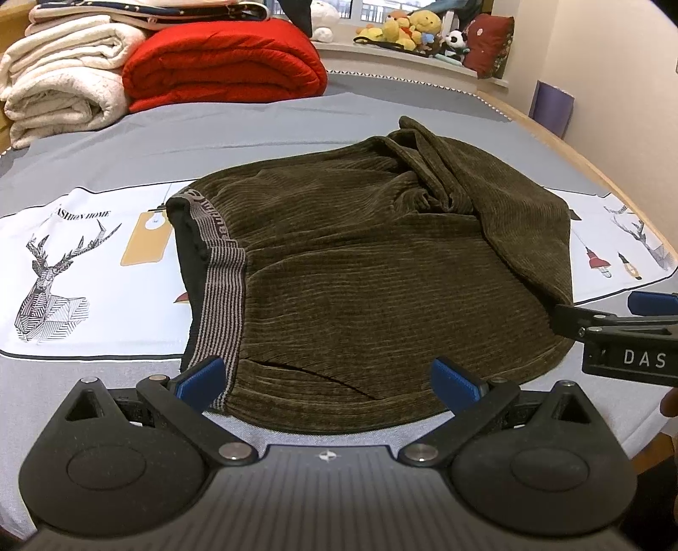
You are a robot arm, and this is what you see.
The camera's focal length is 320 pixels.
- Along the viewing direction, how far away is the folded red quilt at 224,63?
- From the viewpoint of this photo, the folded red quilt at 224,63 is 25.5 inches away.
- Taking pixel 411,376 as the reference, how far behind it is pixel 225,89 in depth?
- Depth-wise, pixel 225,89 exceeds pixel 411,376 by 17.8 inches.
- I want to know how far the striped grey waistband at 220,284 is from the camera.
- The striped grey waistband at 220,284 appears at a camera distance of 11.4 inches.
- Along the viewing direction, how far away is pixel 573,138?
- The distance from the camera to pixel 573,138 is 42.8 inches.
